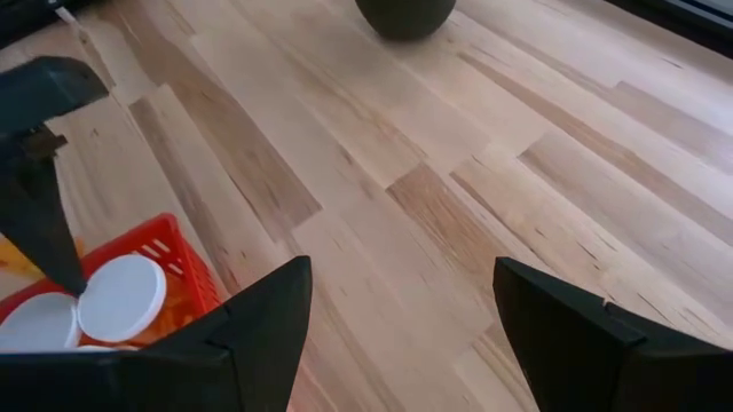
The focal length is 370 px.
1. How far is point [21, 53] from me, looking through this camera? Give it in cm. Just the number.
43.7
2. Using depth, how far is point [630, 221] from point [277, 152]? Give it in cm. Just the number.
26.3
3. please estimate depth for point [655, 39]
Give it in cm. Just the number.
30.7
4. From this vantage point, how far off is point [686, 187]? Give it in cm. Just the number.
24.5
